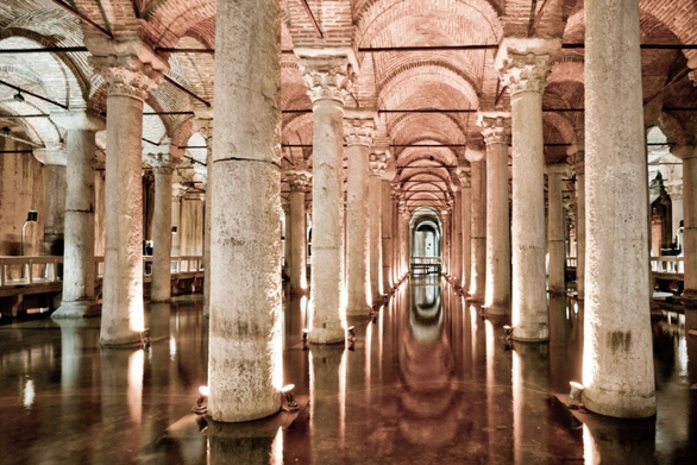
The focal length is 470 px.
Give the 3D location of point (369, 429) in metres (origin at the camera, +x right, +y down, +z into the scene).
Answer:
(0.18, 1.70, 4.07)

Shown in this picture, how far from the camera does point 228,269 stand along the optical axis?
13.2 ft

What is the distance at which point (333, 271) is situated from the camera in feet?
25.7

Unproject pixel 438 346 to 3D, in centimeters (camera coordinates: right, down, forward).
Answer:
(150, 191, 792)

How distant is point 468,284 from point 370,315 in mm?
8421

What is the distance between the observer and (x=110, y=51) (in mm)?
7794

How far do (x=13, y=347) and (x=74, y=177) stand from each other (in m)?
4.31

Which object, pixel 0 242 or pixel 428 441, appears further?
pixel 0 242

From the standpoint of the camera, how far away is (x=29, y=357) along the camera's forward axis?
7183mm

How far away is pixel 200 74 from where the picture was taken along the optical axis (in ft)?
37.5

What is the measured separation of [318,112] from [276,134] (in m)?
3.98

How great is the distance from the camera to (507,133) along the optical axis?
11848 millimetres

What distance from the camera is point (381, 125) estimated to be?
47.5 feet

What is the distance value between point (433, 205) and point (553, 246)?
2542 cm

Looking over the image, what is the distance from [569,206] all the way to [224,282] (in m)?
34.2

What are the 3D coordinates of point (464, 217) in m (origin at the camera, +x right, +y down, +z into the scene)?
(4.74, -0.63, 19.54)

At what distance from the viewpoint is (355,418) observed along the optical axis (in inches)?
173

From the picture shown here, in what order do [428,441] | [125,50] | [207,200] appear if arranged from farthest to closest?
[207,200] > [125,50] > [428,441]

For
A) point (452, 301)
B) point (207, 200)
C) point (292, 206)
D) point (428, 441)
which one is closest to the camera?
point (428, 441)

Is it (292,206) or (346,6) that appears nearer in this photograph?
(346,6)

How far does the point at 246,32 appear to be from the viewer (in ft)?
13.3

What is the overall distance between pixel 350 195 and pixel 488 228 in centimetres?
335
